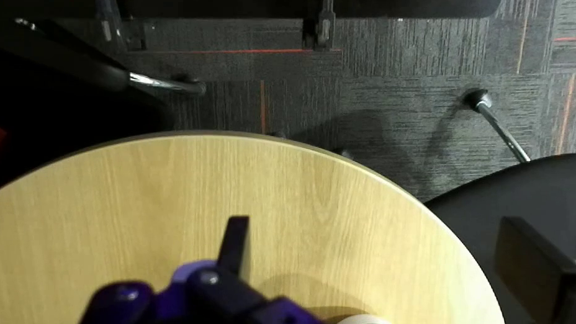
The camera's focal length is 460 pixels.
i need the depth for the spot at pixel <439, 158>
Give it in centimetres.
Depth: 142.5 cm.
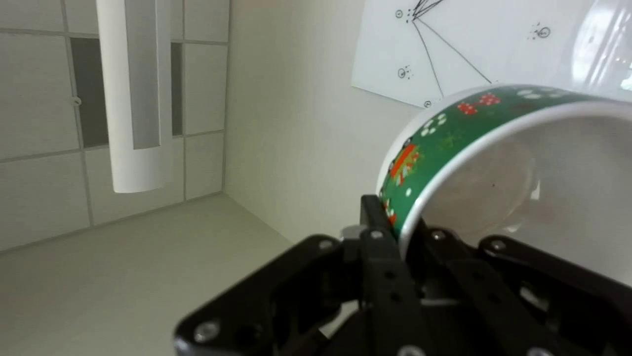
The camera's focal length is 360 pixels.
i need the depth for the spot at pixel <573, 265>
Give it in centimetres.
Depth: 10.9 cm.
